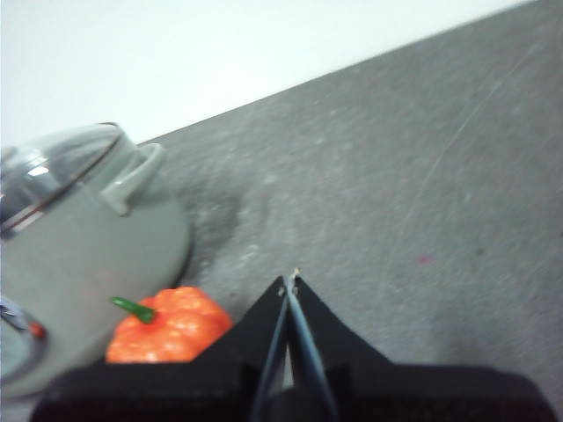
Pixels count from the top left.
Query: Is the lid at (28, 170) situated within 30 inches of the tips of the gripper's fingers, straight-line?
A) No
B) Yes
Result: B
Query: From the camera's viewpoint, is the gripper to the left of the pot at (97, 230)?
A) No
B) Yes
Result: A
